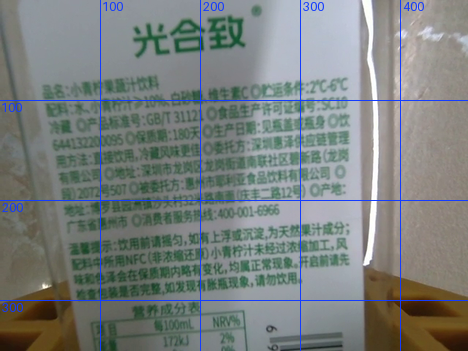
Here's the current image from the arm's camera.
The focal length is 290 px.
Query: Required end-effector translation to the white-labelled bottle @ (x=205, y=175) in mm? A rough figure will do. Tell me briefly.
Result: 5 mm left, 50 mm up and 26 mm back.
